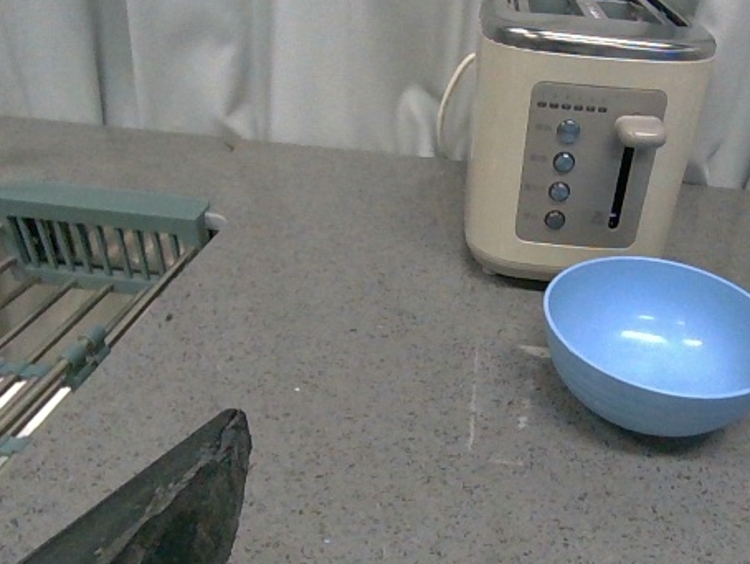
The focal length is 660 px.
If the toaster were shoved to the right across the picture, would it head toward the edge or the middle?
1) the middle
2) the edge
2
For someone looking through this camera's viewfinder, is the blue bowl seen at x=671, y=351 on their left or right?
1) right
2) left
1
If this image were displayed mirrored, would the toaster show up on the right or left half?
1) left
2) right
1
